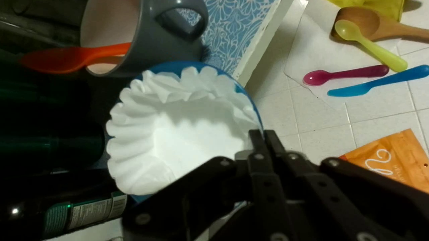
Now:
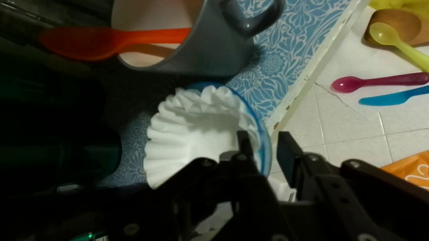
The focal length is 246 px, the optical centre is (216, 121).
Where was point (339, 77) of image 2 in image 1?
[309, 71]
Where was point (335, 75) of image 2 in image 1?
[306, 69]
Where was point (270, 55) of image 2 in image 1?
[212, 57]
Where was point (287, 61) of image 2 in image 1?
[225, 61]
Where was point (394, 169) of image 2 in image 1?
[357, 154]
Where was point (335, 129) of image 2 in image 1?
[307, 119]
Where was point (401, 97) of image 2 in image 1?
[364, 88]
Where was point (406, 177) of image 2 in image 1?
[366, 161]
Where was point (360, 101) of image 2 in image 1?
[328, 93]
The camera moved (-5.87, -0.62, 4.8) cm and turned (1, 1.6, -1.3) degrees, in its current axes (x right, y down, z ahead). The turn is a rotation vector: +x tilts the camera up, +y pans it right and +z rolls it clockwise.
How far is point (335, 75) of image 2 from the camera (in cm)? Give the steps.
Same point in image 1: (306, 69)
Lens distortion: small
Without the rotation = (306, 69) rotated by (-1, -1.6, 1.3) degrees = (299, 76)
Parallax in x = 299 - 335 = -36 px
Pixels from centre = 299 - 216 = 83 px
Depth = (focal length * move right - pixels from centre * move ahead) / parallax = (246 * (-5.87) - 83 * 4.8) / (-36) = (-1444.02 - 398.4) / (-36) = -1842.42 / (-36) = 51.2 cm
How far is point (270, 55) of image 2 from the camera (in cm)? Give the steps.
Same point in image 1: (212, 57)
Lens distortion: small
Without the rotation = (212, 57) rotated by (-1, -1.6, 1.3) degrees = (207, 61)
Parallax in x = 207 - 270 = -63 px
Pixels from centre = 207 - 216 = -9 px
Depth = (focal length * move right - pixels from centre * move ahead) / parallax = (246 * (-5.87) - (-9) * 4.8) / (-63) = (-1444.02 - (-43.2)) / (-63) = -1400.82 / (-63) = 22.2 cm
